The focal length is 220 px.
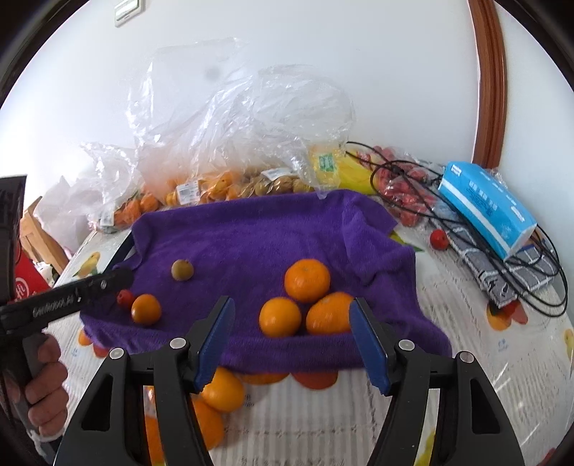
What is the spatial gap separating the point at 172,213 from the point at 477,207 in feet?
1.443

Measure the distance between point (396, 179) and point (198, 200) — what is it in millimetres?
325

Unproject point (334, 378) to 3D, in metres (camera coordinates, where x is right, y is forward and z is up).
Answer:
(0.034, 0.147, -0.105)

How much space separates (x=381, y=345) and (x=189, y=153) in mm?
344

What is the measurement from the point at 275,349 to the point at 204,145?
29.0cm

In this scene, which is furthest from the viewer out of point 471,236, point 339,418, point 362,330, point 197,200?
point 197,200

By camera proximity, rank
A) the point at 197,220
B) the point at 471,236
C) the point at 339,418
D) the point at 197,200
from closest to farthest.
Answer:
the point at 339,418 < the point at 471,236 < the point at 197,220 < the point at 197,200

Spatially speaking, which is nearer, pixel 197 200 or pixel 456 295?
pixel 456 295

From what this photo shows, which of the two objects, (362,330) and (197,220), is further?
(197,220)

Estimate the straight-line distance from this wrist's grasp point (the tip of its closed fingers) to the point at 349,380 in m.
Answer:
0.084

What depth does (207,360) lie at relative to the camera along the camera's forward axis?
0.228 feet

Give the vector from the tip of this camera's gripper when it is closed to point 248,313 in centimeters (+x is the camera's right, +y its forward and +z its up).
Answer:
(-4.1, 6.9, -2.8)

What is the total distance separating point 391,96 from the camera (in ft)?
1.112

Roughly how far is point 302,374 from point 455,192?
308 millimetres

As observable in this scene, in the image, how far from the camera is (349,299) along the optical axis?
15.8 centimetres

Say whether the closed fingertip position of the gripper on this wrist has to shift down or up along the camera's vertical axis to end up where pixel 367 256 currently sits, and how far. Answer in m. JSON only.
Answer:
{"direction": "up", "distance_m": 0.025}

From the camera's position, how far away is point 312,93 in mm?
201

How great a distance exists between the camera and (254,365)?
14.8 centimetres

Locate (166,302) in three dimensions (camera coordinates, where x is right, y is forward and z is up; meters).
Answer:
(-0.139, 0.212, -0.065)

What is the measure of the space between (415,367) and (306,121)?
0.943ft

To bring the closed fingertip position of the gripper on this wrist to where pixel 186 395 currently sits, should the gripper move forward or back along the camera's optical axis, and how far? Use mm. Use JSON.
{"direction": "back", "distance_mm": 80}

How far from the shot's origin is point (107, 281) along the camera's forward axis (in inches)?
5.03

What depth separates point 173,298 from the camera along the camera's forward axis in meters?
0.216

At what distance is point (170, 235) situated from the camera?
0.998 feet

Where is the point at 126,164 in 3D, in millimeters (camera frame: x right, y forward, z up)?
(-245, 246, 119)

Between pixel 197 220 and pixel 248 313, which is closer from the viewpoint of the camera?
pixel 248 313

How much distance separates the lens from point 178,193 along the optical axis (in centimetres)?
36.3
